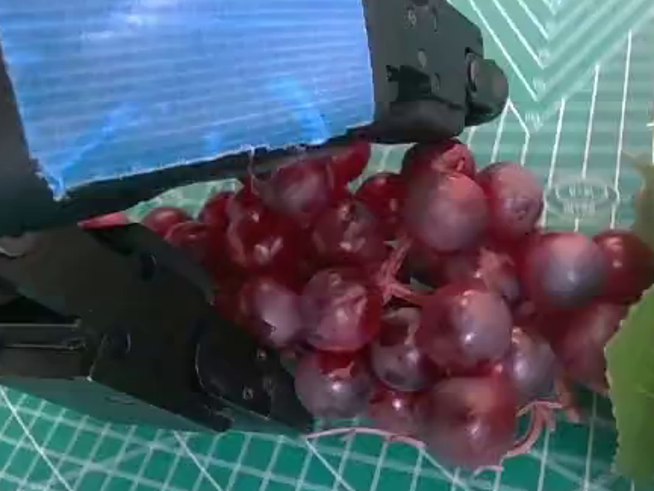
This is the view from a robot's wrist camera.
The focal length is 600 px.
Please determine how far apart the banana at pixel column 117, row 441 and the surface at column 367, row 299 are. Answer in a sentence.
The camera can't see the banana from here.
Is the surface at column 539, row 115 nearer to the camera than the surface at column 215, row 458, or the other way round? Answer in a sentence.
Pretty sure it's the surface at column 215, row 458.
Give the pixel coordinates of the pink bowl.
I don't see a pink bowl.
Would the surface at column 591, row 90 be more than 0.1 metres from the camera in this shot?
yes
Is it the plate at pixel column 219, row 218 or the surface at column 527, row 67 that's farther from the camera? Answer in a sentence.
No plate in view, so I can't say.
